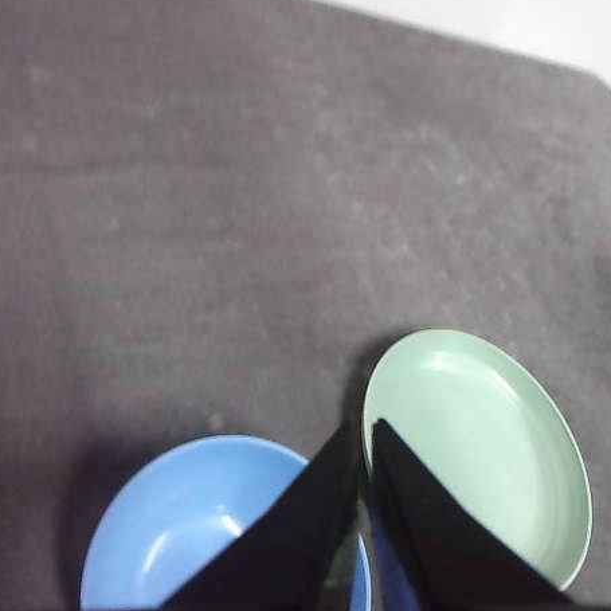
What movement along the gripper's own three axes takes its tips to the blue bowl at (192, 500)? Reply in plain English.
93 millimetres left, 148 millimetres down and 162 millimetres forward from the fingertips.
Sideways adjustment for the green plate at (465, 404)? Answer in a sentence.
My estimate is 78 millimetres right.
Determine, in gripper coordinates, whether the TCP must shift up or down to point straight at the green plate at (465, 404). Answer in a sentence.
In the gripper frame, pointing straight at the green plate at (465, 404) requires the gripper to move down.
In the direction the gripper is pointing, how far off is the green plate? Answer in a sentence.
I'd say 320 millimetres.
